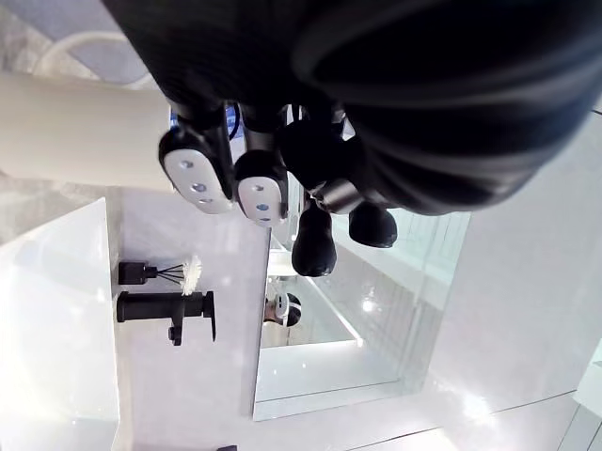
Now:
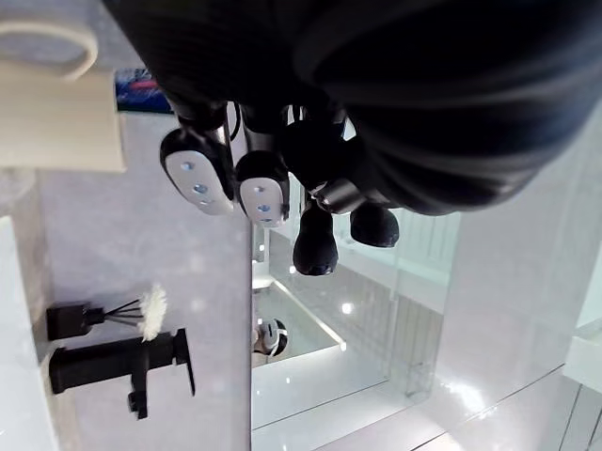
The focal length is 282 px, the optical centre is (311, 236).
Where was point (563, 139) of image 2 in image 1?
on the gripper
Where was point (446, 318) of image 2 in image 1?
[444, 319]
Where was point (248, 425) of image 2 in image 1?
[254, 378]
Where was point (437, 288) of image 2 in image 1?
[441, 293]
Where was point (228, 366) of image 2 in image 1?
[242, 328]
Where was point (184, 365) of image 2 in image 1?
[209, 318]
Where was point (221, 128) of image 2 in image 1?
on the gripper
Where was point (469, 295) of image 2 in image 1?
[472, 303]
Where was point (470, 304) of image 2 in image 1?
[472, 312]
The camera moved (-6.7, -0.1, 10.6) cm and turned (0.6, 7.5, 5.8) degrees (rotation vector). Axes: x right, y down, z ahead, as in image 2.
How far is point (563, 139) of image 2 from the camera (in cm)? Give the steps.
In image 1: it moves with the camera, so can't triangulate
Depth: about 5.3 cm
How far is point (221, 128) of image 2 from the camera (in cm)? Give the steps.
In image 1: it moves with the camera, so can't triangulate
Depth: about 9.4 cm
